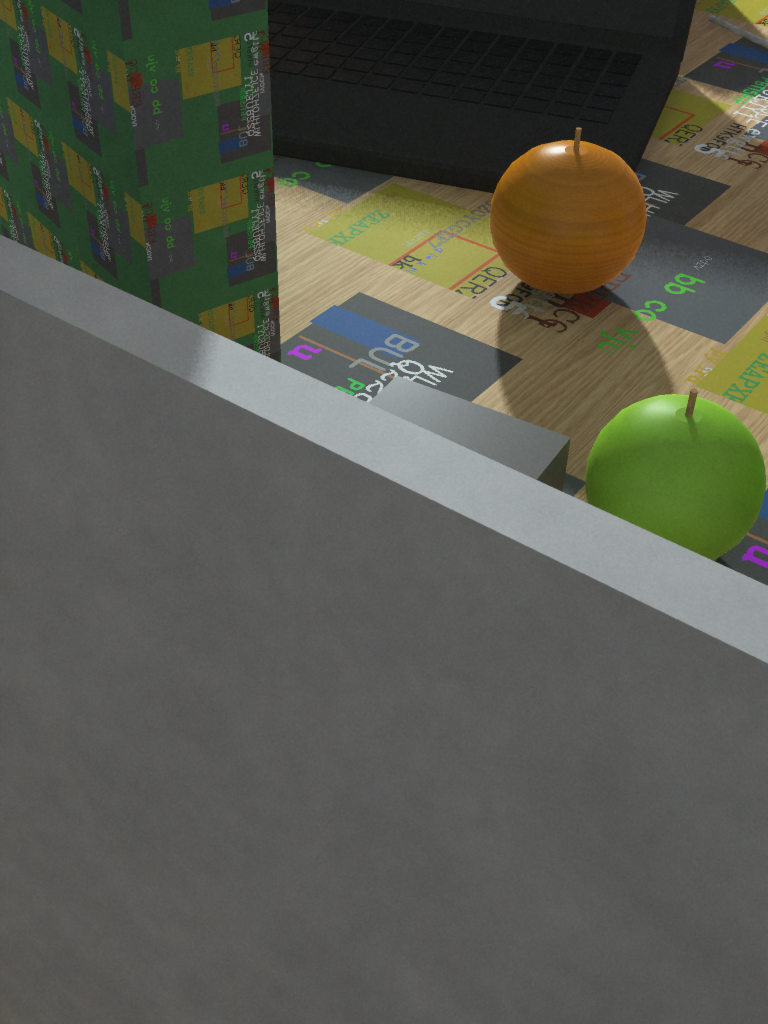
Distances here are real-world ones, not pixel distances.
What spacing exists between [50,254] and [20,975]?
405mm

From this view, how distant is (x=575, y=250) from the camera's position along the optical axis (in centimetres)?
55.4

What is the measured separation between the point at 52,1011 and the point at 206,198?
473 millimetres

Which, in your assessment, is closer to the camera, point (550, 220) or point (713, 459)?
point (713, 459)

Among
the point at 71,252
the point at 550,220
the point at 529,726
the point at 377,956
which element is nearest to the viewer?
the point at 529,726

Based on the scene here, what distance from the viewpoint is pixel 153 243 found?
1.467ft

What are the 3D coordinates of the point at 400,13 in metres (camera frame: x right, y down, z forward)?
(0.011, -0.334, 0.841)

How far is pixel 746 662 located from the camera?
0.791 ft

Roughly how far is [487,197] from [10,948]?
47.9cm

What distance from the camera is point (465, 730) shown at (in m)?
0.310

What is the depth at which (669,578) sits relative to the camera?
0.837ft

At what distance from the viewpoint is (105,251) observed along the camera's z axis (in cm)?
48.0

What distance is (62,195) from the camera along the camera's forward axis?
1.622 feet

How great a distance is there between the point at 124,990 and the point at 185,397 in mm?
388

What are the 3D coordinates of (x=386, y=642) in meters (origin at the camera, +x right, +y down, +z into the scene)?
(0.001, 0.032, 0.311)

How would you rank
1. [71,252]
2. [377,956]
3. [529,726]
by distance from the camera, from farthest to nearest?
[71,252], [377,956], [529,726]

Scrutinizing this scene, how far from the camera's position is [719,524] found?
1.374ft

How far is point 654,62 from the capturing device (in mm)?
787

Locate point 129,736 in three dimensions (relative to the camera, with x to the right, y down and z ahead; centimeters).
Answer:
(-8.8, 7.8, 43.6)

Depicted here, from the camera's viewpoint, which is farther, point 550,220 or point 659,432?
point 550,220

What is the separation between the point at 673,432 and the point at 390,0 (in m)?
0.536

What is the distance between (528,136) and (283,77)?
6.34 inches
